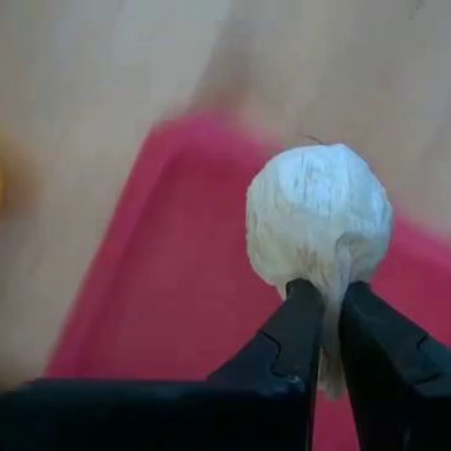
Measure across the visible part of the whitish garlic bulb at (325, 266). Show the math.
True size ≈ 3.6 cm
Endpoints: (247, 243), (369, 280)
Size in the image = sqrt((369 - 247)^2 + (280 - 243)^2) = 127 px
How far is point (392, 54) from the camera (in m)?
0.235
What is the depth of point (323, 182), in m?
0.109
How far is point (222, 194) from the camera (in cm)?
23.2
